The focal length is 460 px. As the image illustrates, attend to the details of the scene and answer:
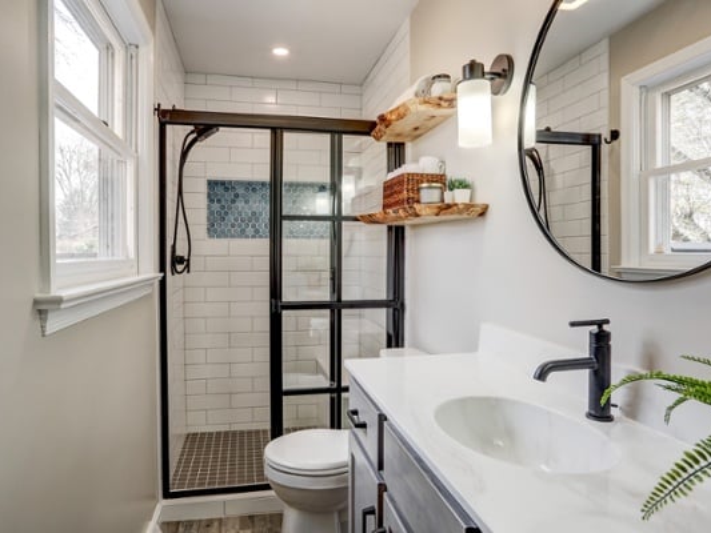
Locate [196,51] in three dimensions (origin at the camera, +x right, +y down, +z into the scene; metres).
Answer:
(-1.00, -1.35, 2.89)

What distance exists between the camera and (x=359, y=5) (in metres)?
2.34

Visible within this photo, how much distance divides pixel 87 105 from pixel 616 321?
1.66m

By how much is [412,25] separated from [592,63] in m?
1.49

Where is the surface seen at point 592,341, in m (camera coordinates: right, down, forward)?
(0.53, 0.17, 1.05)

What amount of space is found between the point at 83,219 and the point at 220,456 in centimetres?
196

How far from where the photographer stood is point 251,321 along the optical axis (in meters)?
3.33

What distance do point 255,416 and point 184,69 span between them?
2.47 metres

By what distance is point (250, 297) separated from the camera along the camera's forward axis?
3.33 metres

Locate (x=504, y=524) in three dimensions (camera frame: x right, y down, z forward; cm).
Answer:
(20, 35, 64)

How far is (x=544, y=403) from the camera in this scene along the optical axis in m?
1.15

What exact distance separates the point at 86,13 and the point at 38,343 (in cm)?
111

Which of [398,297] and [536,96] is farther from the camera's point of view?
[398,297]

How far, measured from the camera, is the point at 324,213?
8.18 ft

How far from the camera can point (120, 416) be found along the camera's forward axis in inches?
62.9

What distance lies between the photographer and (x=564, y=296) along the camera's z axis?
1.28 m

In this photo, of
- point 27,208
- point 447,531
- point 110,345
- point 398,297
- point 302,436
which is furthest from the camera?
point 398,297

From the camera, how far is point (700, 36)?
88cm

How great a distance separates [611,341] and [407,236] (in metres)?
1.47

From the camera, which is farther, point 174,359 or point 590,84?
point 174,359

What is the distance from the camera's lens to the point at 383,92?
9.64 feet

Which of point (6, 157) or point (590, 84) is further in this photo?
point (590, 84)

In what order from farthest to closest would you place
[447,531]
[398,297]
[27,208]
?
[398,297], [27,208], [447,531]
